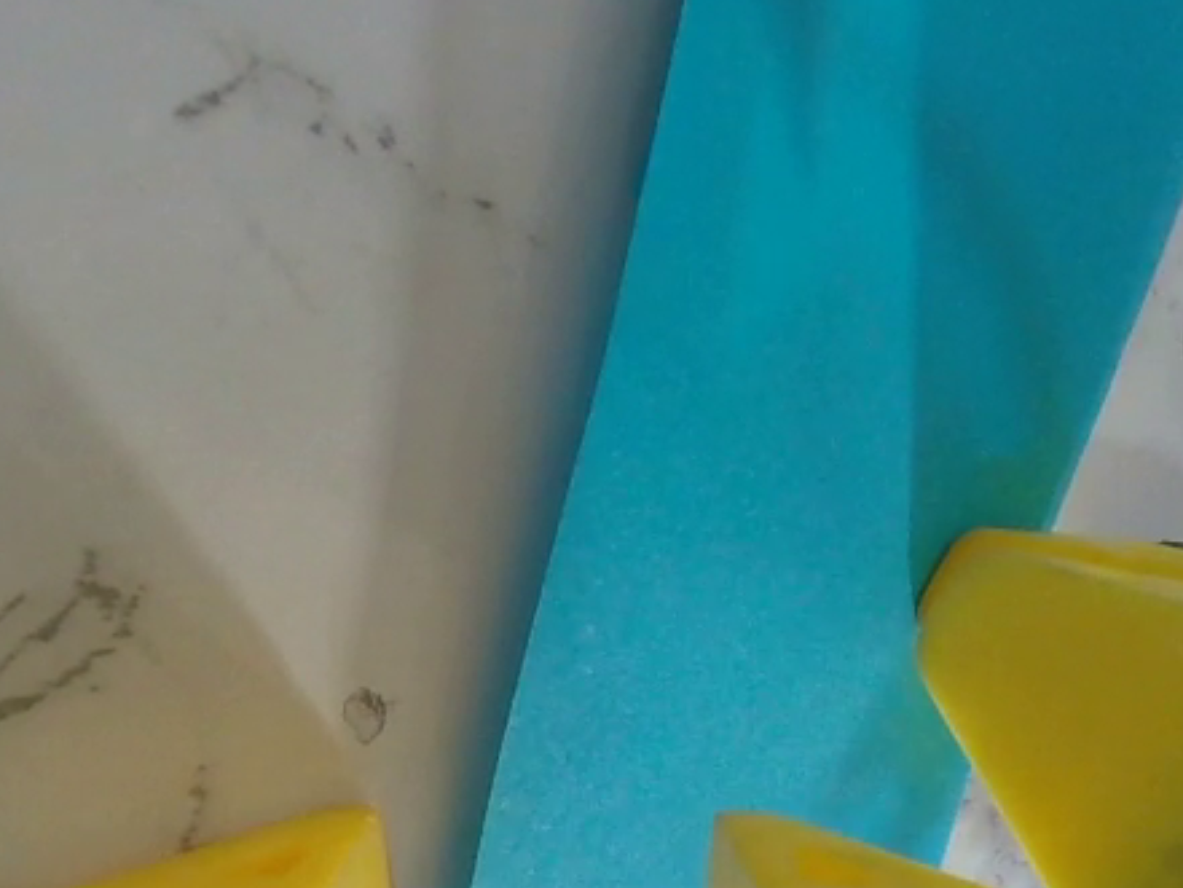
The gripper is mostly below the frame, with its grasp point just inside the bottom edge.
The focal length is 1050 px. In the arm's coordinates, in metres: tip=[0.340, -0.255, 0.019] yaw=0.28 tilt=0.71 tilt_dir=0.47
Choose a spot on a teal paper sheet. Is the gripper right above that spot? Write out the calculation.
Teal paper sheet: pixel (937, 114)
Spot straight below the gripper: (498, 823)
Offset right in the image ≈ 0.054 m
Offset up in the image ≈ 0.064 m
Image right, in the arm's axes = (cos(yaw), sin(yaw)) = (cos(0.28), sin(0.28)) = (0.961, 0.276)
Image up, in the arm's axes = (-sin(yaw), cos(yaw)) = (-0.276, 0.961)
Move = offset right · image right + offset up · image up = 0.054 · (0.961, 0.276) + 0.064 · (-0.276, 0.961) = (0.034, 0.076) m
New position = tip + move = (0.340, -0.255) + (0.034, 0.076) = (0.374, -0.179) m
Distance to move = √(0.034² + 0.076²) = 0.083 m
Lined up (within 0.02 m)? 0.083 ≥ 0.02, so no
